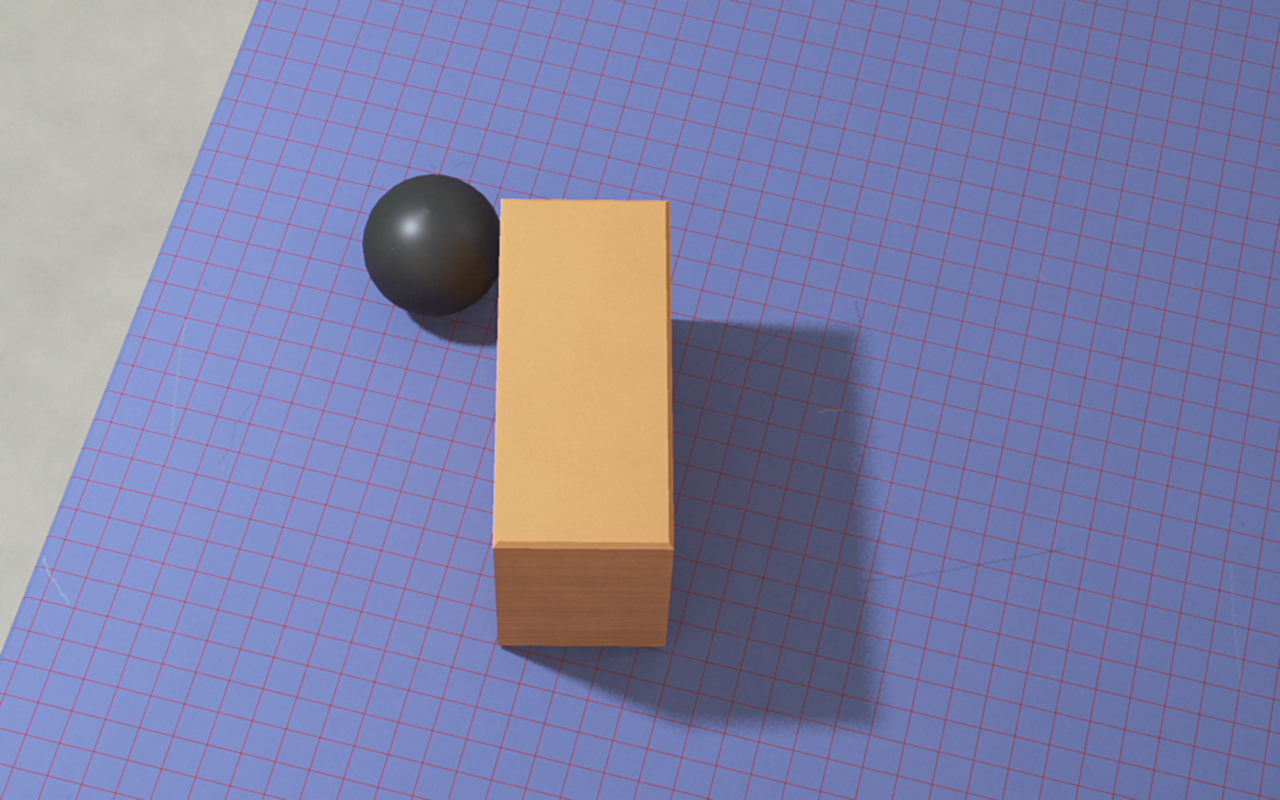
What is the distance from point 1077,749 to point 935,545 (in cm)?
7.5

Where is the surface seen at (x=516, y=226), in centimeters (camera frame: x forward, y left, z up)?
(78.1, 3.6, 5.0)

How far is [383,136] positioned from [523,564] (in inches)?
7.70

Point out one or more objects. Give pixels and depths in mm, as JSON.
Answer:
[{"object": "ball", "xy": [432, 245], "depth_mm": 812}]

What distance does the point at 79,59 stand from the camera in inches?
65.74

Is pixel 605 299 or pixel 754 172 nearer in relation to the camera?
pixel 605 299

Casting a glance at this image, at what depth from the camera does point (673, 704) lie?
2.583 ft

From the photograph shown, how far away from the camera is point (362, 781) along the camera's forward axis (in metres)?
0.773

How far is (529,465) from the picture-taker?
0.744 metres

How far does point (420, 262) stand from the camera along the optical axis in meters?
0.813

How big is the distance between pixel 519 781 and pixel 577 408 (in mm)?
111

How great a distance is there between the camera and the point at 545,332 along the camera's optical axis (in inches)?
30.10

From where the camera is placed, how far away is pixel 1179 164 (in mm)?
881

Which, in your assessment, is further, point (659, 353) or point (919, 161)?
point (919, 161)

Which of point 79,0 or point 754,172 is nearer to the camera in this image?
point 754,172

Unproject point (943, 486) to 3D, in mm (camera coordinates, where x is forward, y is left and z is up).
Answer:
(823, -93, -26)

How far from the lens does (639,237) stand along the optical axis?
780 mm

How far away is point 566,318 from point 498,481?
5.5 cm
